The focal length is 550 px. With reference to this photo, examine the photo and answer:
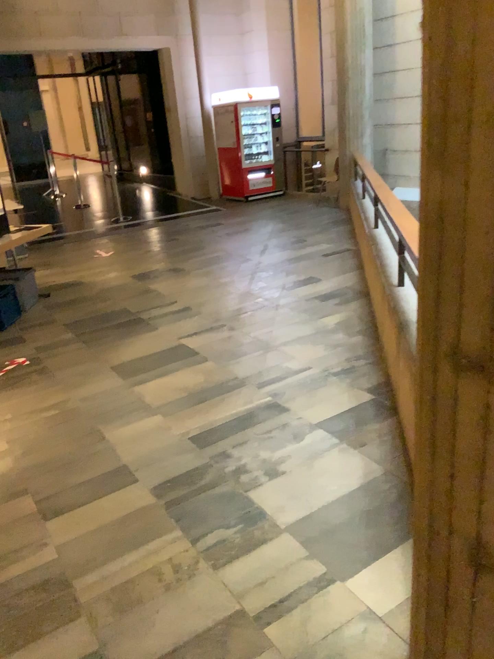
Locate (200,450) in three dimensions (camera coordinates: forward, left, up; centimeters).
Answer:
(279, 23, -65)

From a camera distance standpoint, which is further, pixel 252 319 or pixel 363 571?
pixel 252 319

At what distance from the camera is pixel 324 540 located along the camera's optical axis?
2113mm

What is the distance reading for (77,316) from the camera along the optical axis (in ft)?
16.2

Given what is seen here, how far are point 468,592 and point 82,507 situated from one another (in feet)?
5.83

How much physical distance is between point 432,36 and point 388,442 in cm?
211

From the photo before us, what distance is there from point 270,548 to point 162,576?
0.42 metres

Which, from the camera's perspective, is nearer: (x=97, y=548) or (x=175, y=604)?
(x=175, y=604)

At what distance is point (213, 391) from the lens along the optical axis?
11.1 feet

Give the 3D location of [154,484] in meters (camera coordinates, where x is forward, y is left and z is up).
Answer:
(2.56, 0.43, -0.76)

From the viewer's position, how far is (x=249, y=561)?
2.06 m

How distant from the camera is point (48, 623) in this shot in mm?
1883

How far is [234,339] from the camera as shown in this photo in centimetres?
412

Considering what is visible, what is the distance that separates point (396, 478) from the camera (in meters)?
2.43

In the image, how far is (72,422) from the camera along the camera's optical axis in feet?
10.4

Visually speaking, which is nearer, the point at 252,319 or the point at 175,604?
the point at 175,604

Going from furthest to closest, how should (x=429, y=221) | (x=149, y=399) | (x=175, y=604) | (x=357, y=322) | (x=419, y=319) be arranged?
(x=357, y=322) > (x=149, y=399) > (x=175, y=604) > (x=419, y=319) > (x=429, y=221)

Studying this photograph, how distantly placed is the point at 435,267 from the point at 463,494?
457 millimetres

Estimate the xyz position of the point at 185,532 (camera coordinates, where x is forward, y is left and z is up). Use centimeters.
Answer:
(223, 25, -86)

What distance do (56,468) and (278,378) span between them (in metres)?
1.41

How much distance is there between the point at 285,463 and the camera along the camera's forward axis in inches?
103

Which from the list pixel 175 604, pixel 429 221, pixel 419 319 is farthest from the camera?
pixel 175 604

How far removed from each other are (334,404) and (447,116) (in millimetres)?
2343
